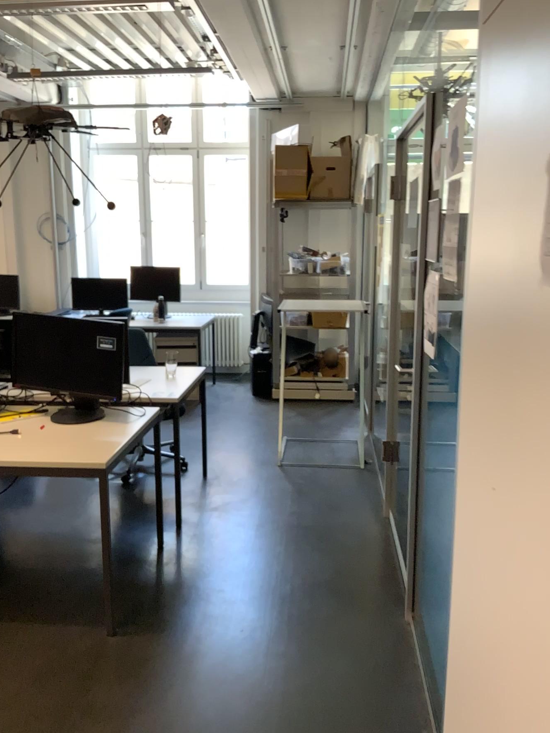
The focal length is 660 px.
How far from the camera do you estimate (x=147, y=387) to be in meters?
3.75

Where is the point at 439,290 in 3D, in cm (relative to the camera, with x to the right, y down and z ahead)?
(57, -26, 231)

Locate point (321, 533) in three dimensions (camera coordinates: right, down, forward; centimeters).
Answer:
(25, 89, 358)

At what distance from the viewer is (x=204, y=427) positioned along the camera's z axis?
4.33m

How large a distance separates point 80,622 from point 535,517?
7.13ft

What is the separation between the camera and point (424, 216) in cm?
250

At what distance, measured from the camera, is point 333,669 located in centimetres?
247

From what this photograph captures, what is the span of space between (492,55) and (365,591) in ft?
7.52

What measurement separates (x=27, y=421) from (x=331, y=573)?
1.57m

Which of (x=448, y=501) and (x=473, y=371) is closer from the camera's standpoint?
(x=473, y=371)

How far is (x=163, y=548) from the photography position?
3.34 m

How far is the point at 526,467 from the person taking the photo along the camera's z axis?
1209 mm

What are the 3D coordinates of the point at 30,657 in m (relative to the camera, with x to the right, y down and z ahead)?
(-0.92, 1.09, 2.53)

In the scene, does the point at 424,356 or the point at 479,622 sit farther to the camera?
the point at 424,356

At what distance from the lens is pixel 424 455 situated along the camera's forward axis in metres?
2.54

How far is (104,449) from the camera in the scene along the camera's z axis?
8.66ft

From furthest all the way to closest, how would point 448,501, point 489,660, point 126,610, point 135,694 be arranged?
1. point 126,610
2. point 135,694
3. point 448,501
4. point 489,660

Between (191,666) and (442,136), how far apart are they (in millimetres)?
2123

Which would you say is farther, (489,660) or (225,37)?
(225,37)

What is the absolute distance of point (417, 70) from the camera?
4.55 metres

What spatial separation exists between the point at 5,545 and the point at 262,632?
148 cm

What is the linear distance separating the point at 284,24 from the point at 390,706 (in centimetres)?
366

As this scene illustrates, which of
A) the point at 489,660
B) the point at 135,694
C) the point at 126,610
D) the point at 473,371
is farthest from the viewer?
the point at 126,610
